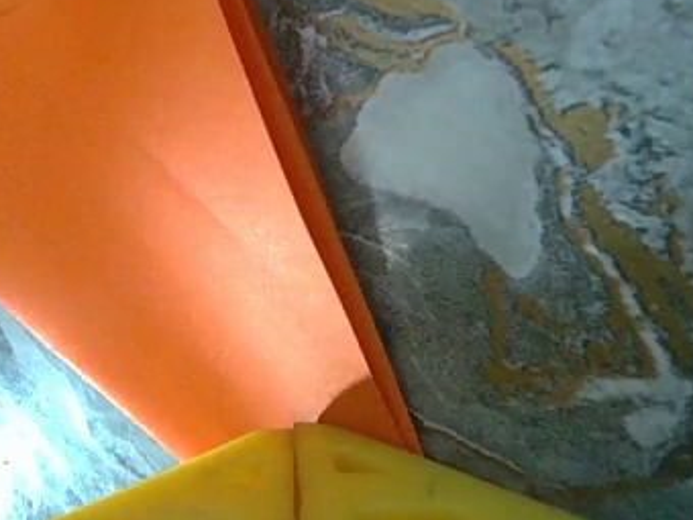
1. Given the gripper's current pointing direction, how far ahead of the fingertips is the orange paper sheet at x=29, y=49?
about 2.8 cm
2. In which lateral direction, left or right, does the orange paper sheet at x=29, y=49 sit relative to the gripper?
left
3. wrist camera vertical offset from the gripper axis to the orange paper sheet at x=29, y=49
4.2 cm up
